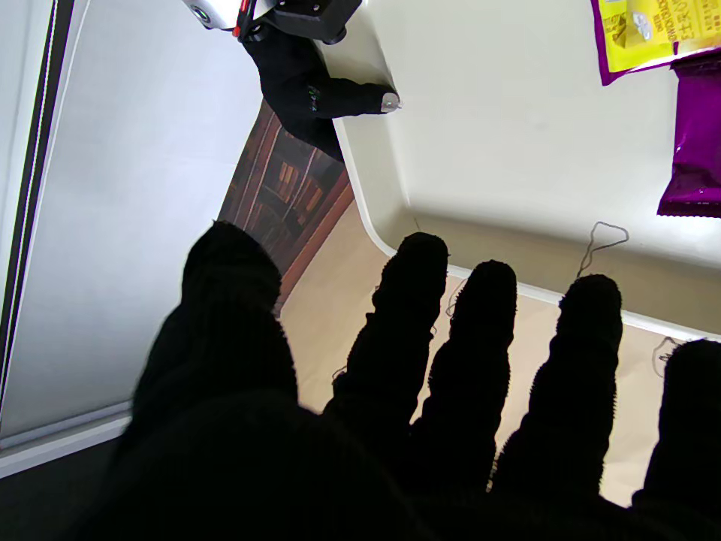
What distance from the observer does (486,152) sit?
1.036 feet

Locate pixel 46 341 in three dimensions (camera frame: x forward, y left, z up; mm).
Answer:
(1505, 1088, -247)

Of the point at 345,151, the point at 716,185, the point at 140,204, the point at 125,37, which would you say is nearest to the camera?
the point at 716,185

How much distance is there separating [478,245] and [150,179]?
3.827 ft

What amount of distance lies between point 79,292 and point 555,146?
1.559m

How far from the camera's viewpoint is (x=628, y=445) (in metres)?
0.593

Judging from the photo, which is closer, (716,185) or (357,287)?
(716,185)

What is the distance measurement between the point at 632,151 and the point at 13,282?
1.558 m

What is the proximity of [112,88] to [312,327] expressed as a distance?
768 mm

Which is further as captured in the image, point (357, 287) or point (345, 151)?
point (357, 287)

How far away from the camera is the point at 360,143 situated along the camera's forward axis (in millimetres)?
338

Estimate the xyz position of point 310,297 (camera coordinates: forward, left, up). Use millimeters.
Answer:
(1185, 138, -77)

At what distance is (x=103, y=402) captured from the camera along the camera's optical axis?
193.5cm

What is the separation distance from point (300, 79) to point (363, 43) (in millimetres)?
57

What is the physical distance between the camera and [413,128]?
343mm

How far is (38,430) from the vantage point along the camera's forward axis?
184.7 centimetres

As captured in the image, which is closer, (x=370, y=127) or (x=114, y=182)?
(x=370, y=127)

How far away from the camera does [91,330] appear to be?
1572mm

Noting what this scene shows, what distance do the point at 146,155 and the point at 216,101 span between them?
0.245 m

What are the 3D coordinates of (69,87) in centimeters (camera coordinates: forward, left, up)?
(97.4, 65.7, 41.4)

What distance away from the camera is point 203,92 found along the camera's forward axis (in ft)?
3.691

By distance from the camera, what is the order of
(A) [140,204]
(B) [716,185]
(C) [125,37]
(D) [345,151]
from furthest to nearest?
(A) [140,204], (C) [125,37], (D) [345,151], (B) [716,185]

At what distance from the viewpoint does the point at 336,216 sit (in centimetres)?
110.4
